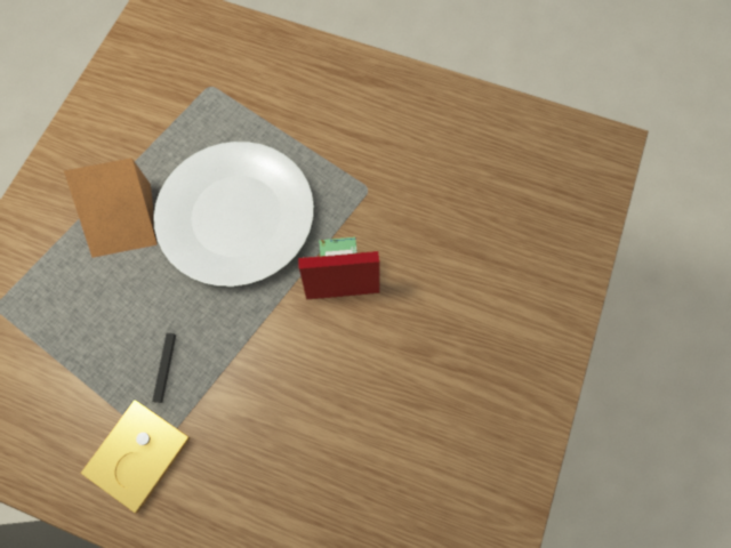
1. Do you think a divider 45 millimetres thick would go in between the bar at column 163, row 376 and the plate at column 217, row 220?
Yes
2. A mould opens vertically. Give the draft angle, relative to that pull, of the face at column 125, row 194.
Around 53 degrees
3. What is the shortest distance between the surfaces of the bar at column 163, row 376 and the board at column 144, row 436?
Around 10 millimetres
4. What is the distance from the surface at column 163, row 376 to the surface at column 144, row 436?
Around 74 millimetres
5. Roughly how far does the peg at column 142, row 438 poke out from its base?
Around 7 millimetres
